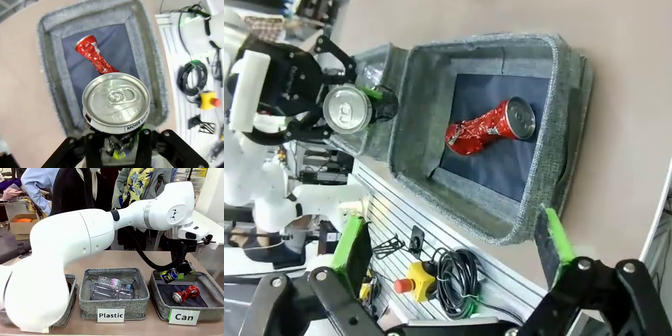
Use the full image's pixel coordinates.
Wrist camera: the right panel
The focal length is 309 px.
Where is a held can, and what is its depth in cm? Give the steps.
Location: (346, 108)
Opposite edges: (360, 89), (360, 130)
Apparent size = 130 − 89 = 41 px
Real size ≈ 4.7 cm
Distance from the camera = focal length × real size ÷ apparent size = 309 × 4.7 ÷ 41 = 35.4 cm
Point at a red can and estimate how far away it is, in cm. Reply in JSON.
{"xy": [490, 127], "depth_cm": 37.7}
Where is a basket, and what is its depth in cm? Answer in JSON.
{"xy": [545, 165], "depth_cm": 29.2}
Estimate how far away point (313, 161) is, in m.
2.46
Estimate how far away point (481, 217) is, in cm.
39.0
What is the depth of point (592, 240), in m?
0.30
